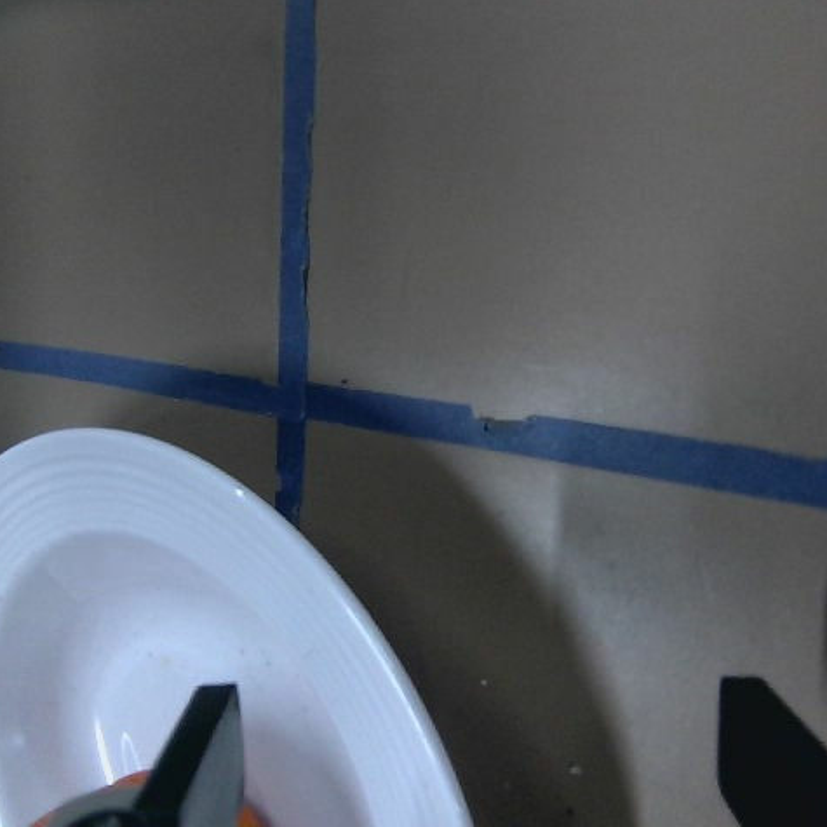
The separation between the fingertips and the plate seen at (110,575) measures 12.8 centimetres.
